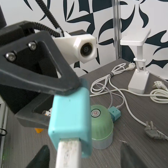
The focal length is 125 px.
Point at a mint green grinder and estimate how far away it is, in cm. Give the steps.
Location: (101, 121)
Opposite edges: (101, 105), (103, 149)
Apparent size = √((103 - 101)² + (149 - 105)²) = 44 px
Real size ≈ 12.3 cm
Depth = focal length × real size / apparent size = 125 × 12.3 / 44 = 34.9 cm
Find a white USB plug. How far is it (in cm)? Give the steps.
Location: (68, 160)
Opposite edges: (56, 158), (81, 159)
Apparent size = √((81 - 56)² + (159 - 158)²) = 25 px
Real size ≈ 1.4 cm
Depth = focal length × real size / apparent size = 125 × 1.4 / 25 = 7.0 cm
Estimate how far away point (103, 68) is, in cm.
75.2
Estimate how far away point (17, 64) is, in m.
0.113
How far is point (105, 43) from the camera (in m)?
0.794
